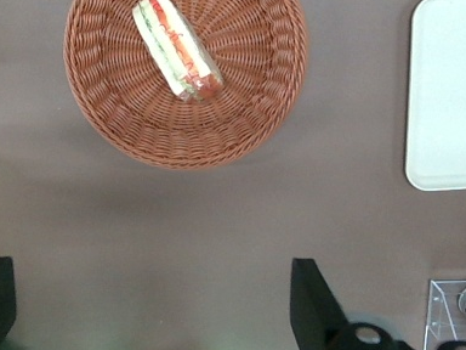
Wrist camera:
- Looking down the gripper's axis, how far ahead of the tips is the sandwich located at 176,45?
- 0.373 m
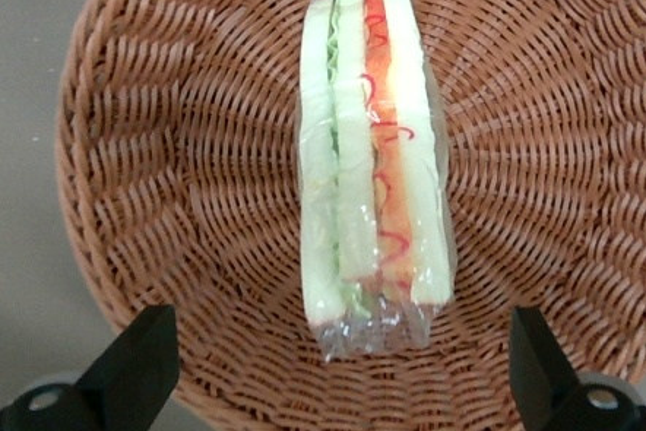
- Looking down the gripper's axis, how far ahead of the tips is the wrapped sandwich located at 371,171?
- 0.036 m
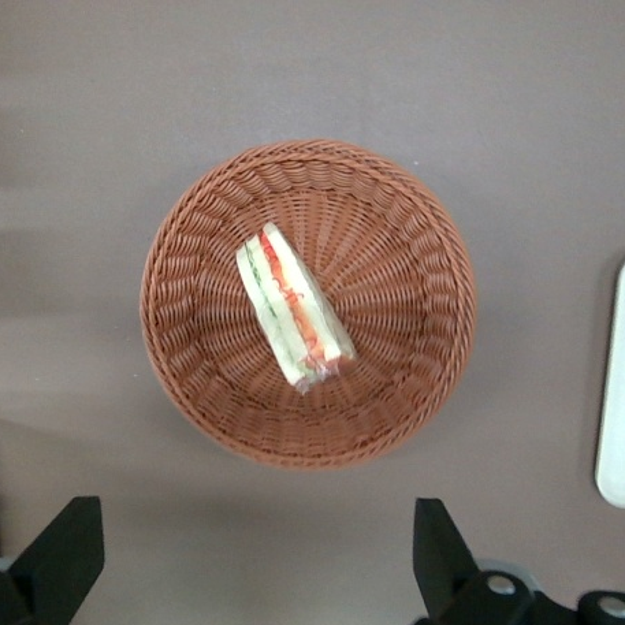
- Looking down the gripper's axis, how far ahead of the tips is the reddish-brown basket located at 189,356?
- 0.345 m
